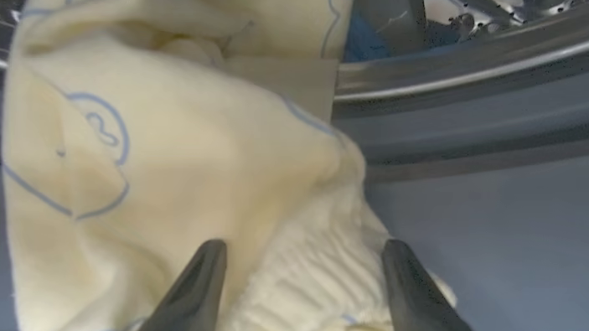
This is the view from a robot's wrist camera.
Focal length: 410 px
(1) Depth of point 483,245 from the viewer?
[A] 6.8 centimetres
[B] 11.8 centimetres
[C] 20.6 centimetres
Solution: B
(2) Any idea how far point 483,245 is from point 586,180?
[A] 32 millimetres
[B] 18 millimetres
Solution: A
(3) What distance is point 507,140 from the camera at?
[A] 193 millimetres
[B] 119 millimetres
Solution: B
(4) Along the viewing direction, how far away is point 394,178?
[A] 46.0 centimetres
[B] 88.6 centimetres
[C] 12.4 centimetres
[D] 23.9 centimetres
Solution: C
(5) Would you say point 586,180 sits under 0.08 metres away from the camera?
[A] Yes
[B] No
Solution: B
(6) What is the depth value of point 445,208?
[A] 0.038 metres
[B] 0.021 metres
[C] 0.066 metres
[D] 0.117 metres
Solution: D
